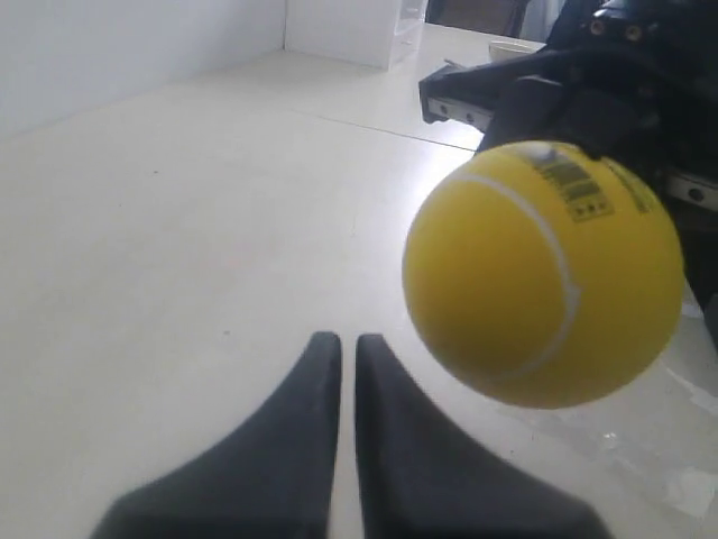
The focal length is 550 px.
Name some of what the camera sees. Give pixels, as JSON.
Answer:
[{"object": "ball", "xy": [542, 274]}]

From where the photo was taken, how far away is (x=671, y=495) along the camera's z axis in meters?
0.298

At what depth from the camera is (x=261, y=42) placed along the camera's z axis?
1.107m

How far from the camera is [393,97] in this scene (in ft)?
3.138

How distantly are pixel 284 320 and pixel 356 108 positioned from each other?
1.818ft

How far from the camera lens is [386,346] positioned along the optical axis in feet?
0.350

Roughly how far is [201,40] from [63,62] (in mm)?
298

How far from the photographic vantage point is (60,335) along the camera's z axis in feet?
1.134

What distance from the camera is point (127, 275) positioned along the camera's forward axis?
1.336 feet

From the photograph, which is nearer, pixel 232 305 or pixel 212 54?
pixel 232 305

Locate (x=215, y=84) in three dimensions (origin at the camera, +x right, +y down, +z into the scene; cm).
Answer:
(-22.4, -25.4, 88.2)

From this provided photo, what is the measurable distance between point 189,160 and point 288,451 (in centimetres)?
58.1

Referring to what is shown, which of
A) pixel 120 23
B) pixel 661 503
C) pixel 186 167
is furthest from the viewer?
pixel 120 23

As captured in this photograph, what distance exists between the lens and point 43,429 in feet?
0.934

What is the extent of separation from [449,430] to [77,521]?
0.236 metres

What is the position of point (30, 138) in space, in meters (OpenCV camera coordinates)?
(-0.354, -0.115, 0.606)

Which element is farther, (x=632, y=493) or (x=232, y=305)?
(x=232, y=305)

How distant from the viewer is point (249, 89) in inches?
34.93
